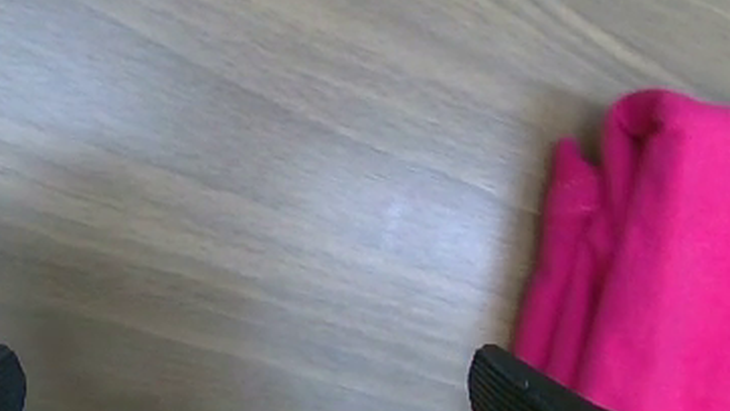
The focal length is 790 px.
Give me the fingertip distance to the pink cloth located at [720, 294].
0.158 m
